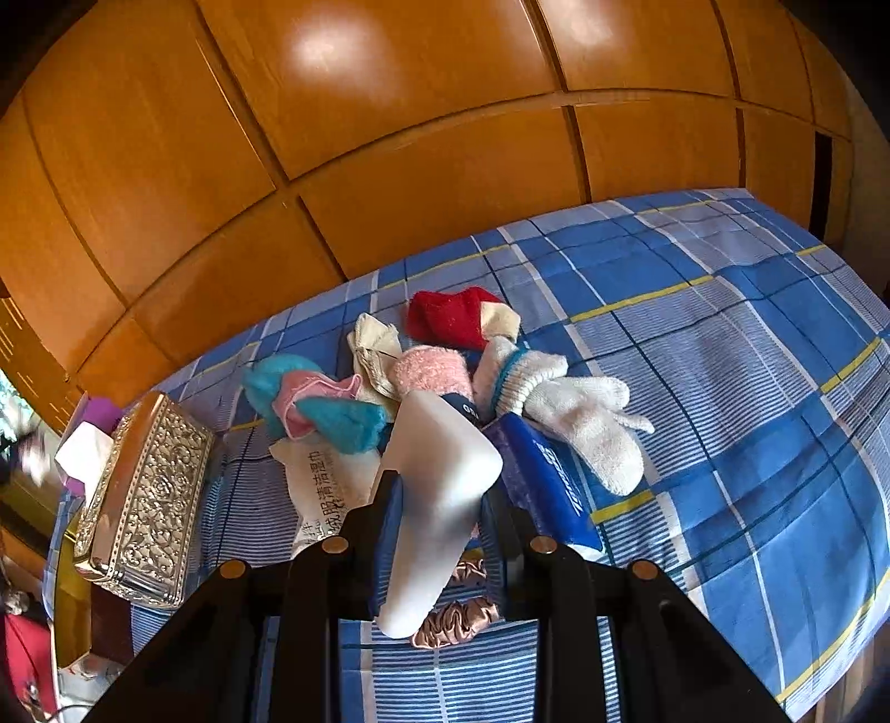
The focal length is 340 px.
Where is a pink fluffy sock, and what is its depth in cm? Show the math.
Position in the image: (429, 370)
Opposite edges: (391, 369), (468, 373)
Size in pixels = sqrt((468 - 391)^2 + (373 - 369)^2) = 77 px
Actual size ≈ 5.1 cm
Distance from the camera = focal length * actual size / size in pixels = 340 * 5.1 / 77 = 22.5 cm
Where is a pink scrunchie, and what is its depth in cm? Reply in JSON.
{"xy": [456, 615], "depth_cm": 12.9}
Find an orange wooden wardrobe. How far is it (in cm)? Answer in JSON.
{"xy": [390, 139], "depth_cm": 34.3}
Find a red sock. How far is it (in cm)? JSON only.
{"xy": [451, 317], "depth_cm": 26.6}
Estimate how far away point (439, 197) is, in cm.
40.6
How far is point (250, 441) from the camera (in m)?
0.294
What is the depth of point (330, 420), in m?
0.201
